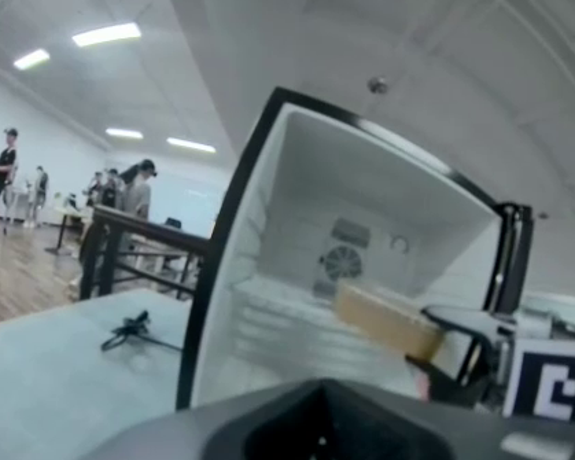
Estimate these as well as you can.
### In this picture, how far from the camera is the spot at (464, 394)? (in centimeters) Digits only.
9.9

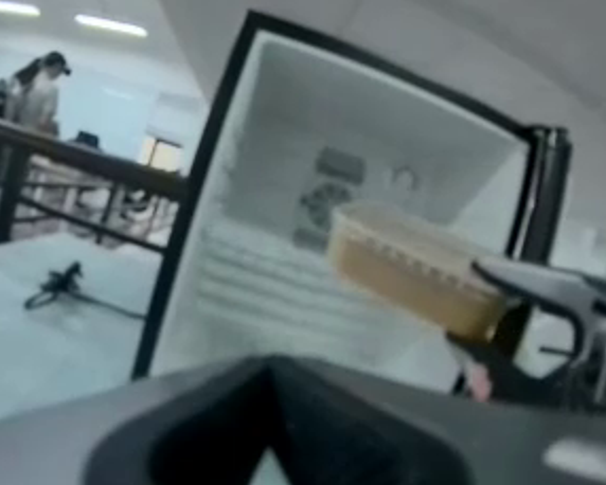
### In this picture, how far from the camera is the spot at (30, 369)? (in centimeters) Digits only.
29.4

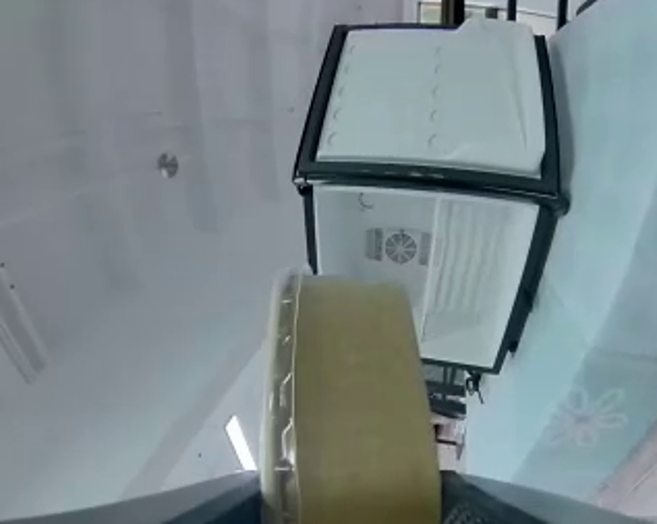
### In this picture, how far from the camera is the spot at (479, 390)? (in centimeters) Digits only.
85.5

